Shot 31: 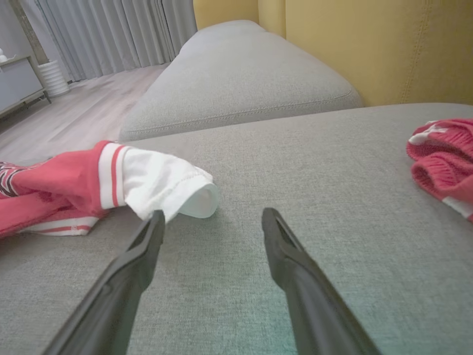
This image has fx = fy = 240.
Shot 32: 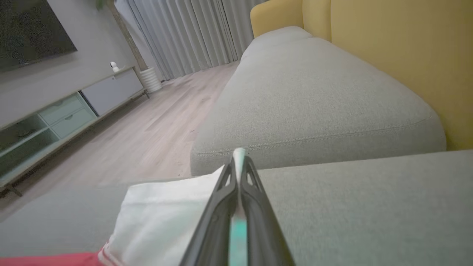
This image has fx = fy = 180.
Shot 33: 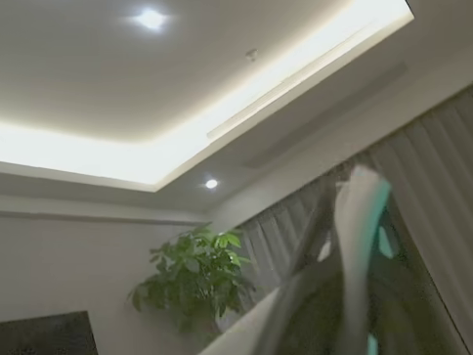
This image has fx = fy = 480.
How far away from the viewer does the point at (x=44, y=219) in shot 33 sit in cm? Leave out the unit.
304.7

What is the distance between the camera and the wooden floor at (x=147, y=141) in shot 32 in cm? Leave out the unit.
144.7

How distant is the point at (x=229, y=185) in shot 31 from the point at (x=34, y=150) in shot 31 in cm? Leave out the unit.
175.3

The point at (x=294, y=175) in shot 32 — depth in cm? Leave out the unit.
24.4

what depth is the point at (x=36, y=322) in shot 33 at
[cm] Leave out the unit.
263.9

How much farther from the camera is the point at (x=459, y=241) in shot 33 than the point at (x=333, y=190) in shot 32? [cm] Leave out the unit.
286.9

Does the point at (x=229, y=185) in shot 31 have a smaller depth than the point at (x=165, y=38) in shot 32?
yes

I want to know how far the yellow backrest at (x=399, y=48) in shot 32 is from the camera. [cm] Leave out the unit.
47.1

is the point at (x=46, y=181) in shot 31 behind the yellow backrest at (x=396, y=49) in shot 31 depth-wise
no

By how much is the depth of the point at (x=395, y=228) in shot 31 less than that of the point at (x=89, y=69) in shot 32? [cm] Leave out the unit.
203.4

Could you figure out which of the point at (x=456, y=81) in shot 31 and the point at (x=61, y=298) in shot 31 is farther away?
point at (x=456, y=81) in shot 31

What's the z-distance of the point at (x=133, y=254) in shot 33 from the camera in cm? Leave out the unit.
343.3

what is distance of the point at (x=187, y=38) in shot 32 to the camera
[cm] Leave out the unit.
301.7

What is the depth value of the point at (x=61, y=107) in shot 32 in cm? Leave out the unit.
162.8

